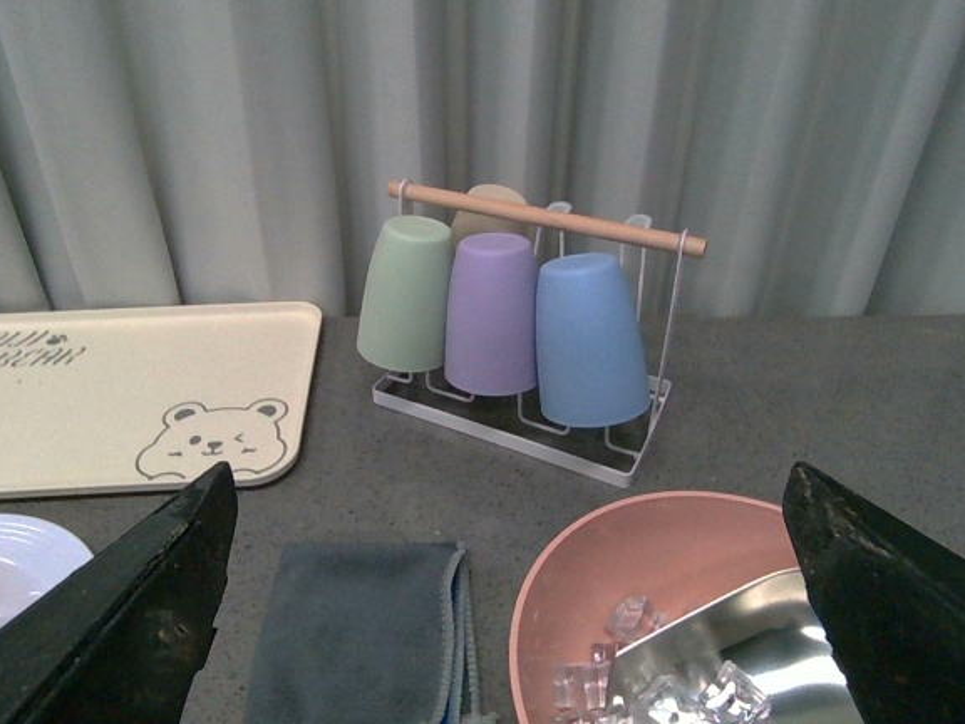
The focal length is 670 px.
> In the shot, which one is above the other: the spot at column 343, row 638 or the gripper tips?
The gripper tips.
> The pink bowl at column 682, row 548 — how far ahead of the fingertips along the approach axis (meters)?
Around 0.178 meters.
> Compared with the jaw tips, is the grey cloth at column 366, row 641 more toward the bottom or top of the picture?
Bottom.
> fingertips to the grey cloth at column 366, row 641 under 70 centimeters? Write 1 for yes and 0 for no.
1
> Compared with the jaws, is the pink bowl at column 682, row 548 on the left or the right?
Right.
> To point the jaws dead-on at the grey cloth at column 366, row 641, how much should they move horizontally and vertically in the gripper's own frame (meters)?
0.053 meters left and 0.278 meters down.
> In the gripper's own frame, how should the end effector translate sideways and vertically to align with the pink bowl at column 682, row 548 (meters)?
0.122 meters right and 0.215 meters down.
